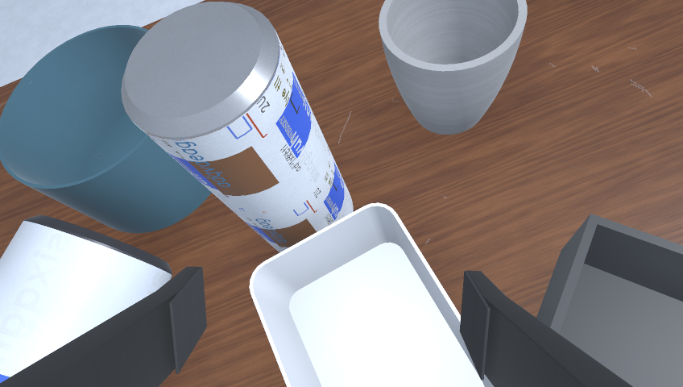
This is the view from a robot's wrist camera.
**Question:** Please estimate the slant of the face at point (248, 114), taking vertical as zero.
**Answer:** 2 degrees.

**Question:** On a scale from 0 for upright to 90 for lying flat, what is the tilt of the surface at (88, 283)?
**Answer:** 44 degrees.

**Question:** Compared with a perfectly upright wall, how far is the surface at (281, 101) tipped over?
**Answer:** 0 degrees.

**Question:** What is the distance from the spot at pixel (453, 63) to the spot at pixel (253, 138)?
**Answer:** 16.8 centimeters.

